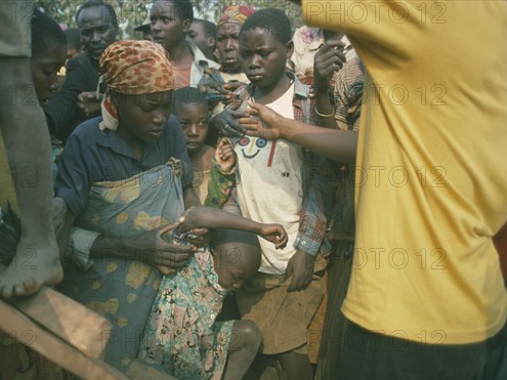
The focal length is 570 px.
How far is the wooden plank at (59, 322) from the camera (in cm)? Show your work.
Edges: (12, 299), (102, 356)
Actual size ≈ 32.5 cm
Size in the image = √((102 − 12)² + (356 − 299)²) = 107 px
Depth = focal length × actual size / size in the image = 570 × 32.5 / 107 = 173.1 cm
